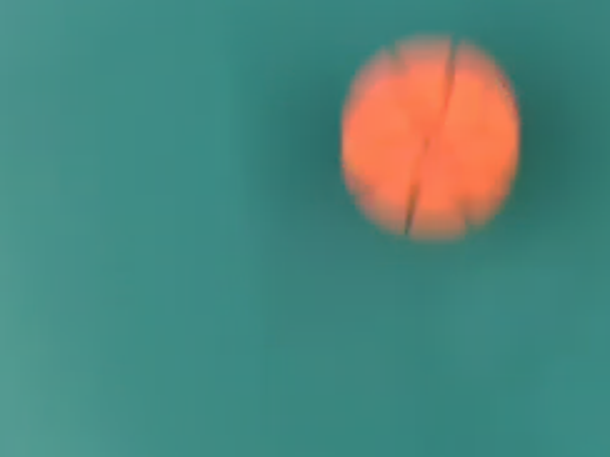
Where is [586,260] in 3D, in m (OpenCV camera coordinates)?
(0.105, 0.012, 0.413)

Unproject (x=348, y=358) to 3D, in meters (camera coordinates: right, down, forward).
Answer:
(0.016, 0.049, 0.424)

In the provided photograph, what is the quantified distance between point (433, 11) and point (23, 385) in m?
0.208

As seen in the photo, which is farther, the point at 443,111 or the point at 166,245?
the point at 166,245

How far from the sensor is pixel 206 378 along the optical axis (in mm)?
430

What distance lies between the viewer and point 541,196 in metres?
0.414

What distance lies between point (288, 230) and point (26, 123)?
104mm

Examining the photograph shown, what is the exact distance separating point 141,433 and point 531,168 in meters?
0.177

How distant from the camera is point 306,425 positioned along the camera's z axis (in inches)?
16.81

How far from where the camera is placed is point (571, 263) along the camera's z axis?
41.4 centimetres

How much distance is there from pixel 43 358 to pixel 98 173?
72 mm

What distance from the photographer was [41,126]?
1.420 ft

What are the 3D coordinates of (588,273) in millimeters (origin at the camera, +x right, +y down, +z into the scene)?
(106, 17, 413)

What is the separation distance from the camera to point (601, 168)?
411 mm

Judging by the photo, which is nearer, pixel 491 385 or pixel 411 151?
pixel 411 151

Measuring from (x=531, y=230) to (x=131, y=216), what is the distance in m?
0.149

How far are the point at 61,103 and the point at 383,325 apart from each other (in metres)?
0.145

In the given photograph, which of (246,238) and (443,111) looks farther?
(246,238)

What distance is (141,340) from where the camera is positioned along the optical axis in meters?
0.432

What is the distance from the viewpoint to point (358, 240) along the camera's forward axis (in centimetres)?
42.2

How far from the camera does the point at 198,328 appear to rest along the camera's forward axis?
0.429 metres
